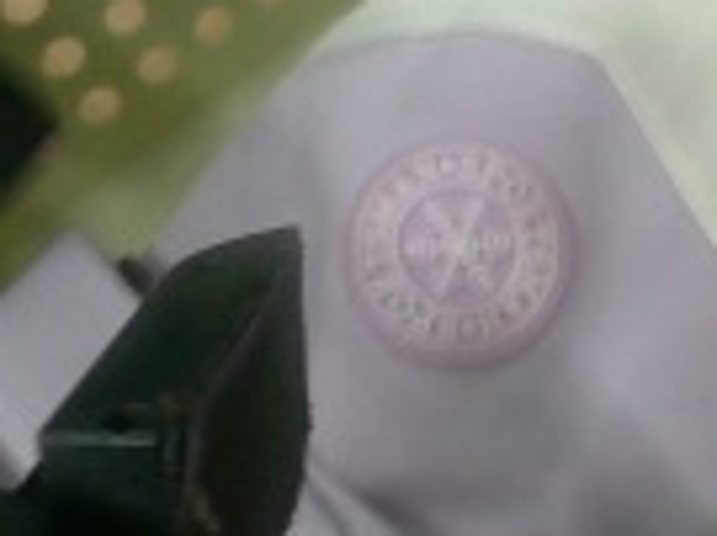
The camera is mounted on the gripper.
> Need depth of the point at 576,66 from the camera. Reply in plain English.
Looks like 6.1 inches.
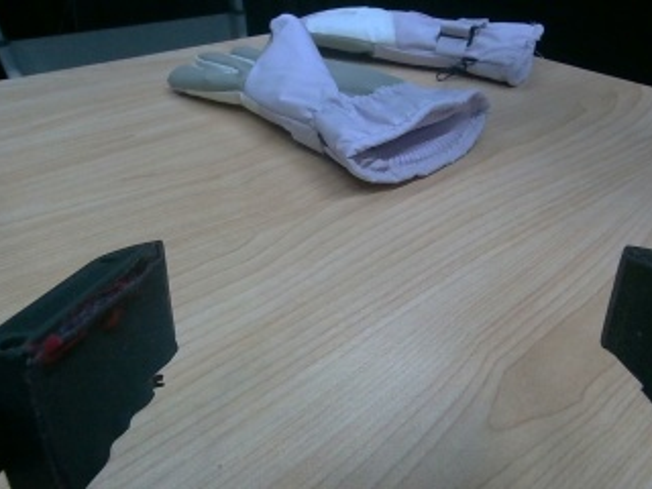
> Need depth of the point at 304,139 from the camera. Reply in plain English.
Looks like 10.6 inches.
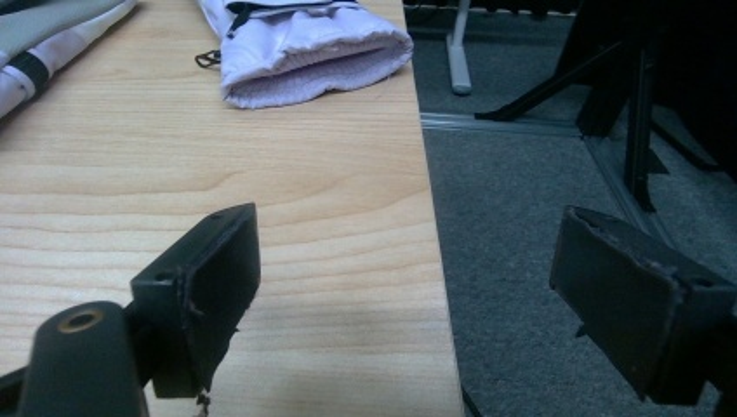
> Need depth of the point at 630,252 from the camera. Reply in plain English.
Looks like 2.8 inches.
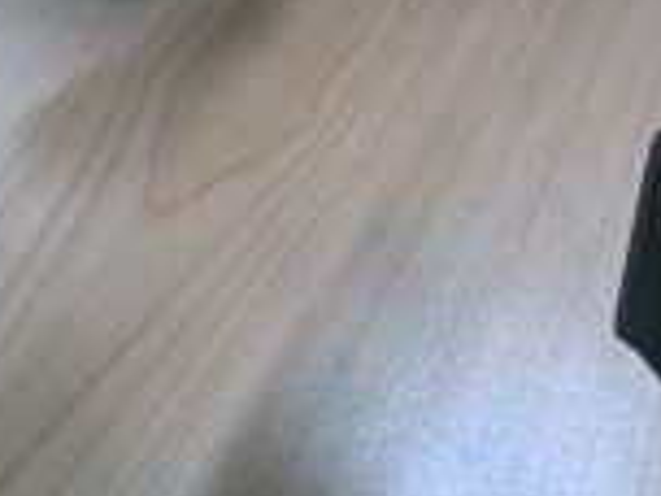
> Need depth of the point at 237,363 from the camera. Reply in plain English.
Looks like 5.4 inches.
